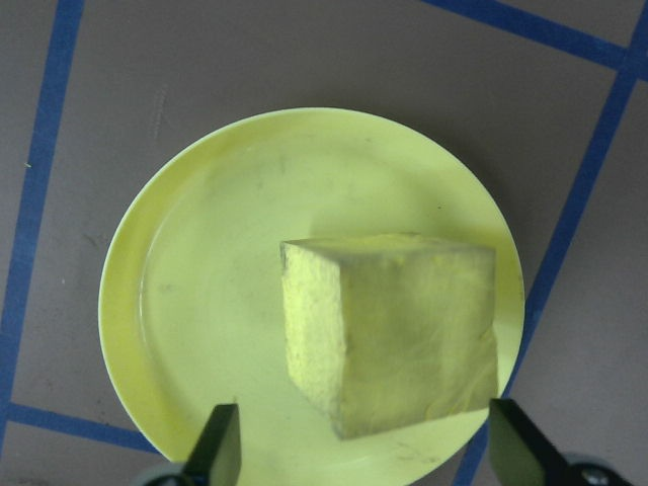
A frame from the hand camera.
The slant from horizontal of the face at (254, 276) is 1 degree.
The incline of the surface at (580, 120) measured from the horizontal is 0 degrees.
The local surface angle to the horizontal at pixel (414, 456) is 33 degrees.
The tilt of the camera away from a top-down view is 13 degrees.
